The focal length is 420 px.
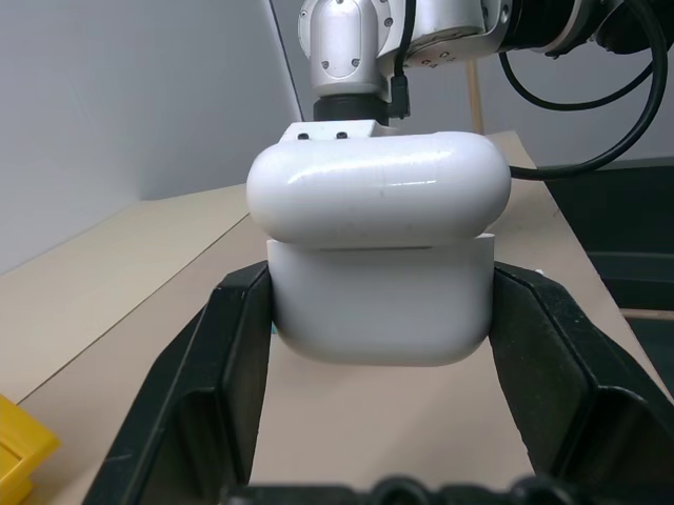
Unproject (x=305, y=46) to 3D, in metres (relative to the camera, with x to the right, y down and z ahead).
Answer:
(-0.020, -0.131, 0.260)

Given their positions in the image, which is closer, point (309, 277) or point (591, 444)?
point (591, 444)

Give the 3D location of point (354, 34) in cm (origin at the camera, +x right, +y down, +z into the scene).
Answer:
(0.9, -12.4, 23.1)

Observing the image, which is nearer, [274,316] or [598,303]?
[274,316]

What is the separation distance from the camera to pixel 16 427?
7.52 inches

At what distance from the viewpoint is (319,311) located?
0.294ft

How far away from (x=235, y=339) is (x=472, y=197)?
1.86 inches

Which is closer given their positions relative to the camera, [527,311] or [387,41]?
[527,311]

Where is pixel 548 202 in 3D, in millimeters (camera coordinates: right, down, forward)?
(193, -48, 379)

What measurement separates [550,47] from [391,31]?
0.418 ft

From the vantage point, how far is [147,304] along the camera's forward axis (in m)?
0.417

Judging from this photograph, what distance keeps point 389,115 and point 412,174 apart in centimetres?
19.7

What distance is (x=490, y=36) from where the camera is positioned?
0.828 ft

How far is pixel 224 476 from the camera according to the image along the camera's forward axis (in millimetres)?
68

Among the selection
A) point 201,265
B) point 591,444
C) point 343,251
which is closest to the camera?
point 591,444

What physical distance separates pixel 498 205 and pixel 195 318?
0.058 metres

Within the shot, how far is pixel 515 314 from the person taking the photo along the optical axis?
0.264ft

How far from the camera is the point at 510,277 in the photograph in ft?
0.278

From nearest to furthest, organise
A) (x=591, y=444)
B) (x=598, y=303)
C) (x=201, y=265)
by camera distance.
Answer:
(x=591, y=444) < (x=598, y=303) < (x=201, y=265)

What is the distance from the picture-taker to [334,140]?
3.16 inches

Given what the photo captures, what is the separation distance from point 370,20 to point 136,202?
81.7 centimetres

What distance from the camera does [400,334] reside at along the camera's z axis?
0.088 meters
